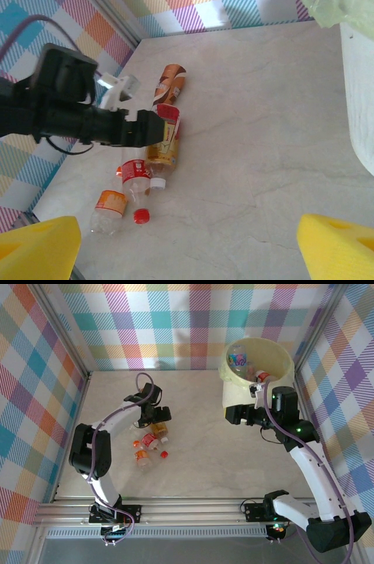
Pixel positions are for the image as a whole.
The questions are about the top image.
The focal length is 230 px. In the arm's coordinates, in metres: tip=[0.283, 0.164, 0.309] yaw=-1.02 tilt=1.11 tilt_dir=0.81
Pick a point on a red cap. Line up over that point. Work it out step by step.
Red cap: at (142, 216)
Spot straight below the gripper: (288, 272)
Gap right in the image ≈ -0.235 m
Gap up in the image ≈ 0.100 m
Image right, in the arm's axes = (cos(yaw), sin(yaw)) = (cos(-1.02), sin(-1.02)) = (0.523, -0.852)
Image up, in the arm's axes = (-sin(yaw), cos(yaw)) = (0.852, 0.523)
Move = gap right · image right + gap up · image up = -0.235 · (0.523, -0.852) + 0.100 · (0.852, 0.523) = (-0.038, 0.253) m
Goal = tip + move = (0.283, 0.164) + (-0.038, 0.253) = (0.245, 0.417) m
Distance to move = √((-0.038)² + 0.253²) = 0.256 m
Lined up already (within 0.02 m)? 0.256 ≥ 0.02, so no
